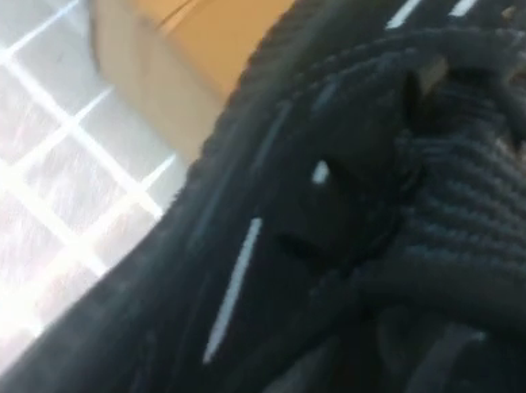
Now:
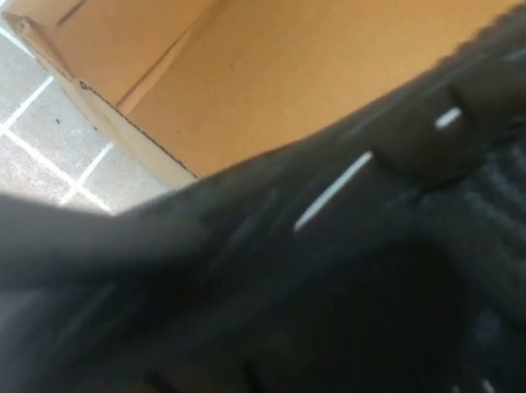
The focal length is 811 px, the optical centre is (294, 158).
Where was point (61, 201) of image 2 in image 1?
[54, 136]
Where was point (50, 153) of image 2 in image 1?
[48, 88]
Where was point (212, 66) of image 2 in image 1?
[219, 33]
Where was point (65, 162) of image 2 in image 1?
[62, 99]
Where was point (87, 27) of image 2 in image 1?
out of view
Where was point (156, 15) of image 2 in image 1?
out of view
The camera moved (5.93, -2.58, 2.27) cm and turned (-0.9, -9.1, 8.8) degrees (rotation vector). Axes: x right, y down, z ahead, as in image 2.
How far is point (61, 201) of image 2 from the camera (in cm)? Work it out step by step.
In image 1: (54, 136)
Lens distortion: small
Corrected for the turn = (54, 136) rotated by (0.9, 9.1, -8.8) degrees = (187, 150)
Disparity in x = 187 - 61 = 126 px
Pixels from centre = 187 - 294 = -107 px
Depth = (focal length * move right - pixels from centre * move ahead) / disparity = (811 * 5.93 - (-107) * 2.27) / 126 = (4809.23 - (-242.89)) / 126 = 5052.12 / 126 = 40.1 cm
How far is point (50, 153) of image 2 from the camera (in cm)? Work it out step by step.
In image 1: (48, 88)
Lens distortion: small
Corrected for the turn = (48, 88) rotated by (0.9, 9.1, -8.8) degrees = (174, 105)
Disparity in x = 174 - 50 = 124 px
Pixels from centre = 174 - 294 = -120 px
Depth = (focal length * move right - pixels from centre * move ahead) / disparity = (811 * 5.93 - (-120) * 2.27) / 124 = (4809.23 - (-272.4)) / 124 = 5081.63 / 124 = 41.0 cm
